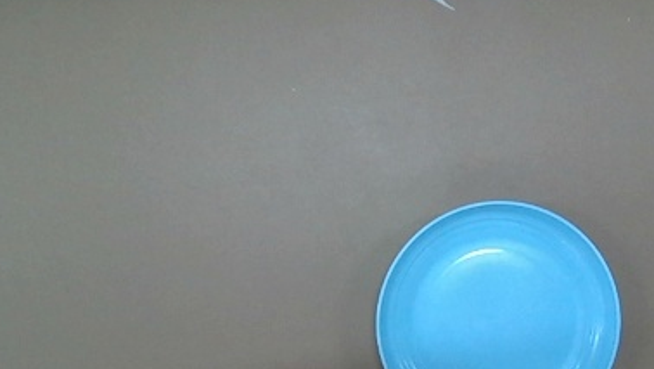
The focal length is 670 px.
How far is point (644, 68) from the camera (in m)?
0.56
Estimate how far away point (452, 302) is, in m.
0.56
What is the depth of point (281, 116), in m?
0.55
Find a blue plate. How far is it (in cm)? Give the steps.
Location: (497, 312)
Edge pixels: (378, 323), (620, 323)
Span in pixels = 620 - 378 = 242 px
Actual span ≈ 19.7 cm
Depth = focal length · actual span / span in pixels = 670 · 19.7 / 242 = 54.5 cm
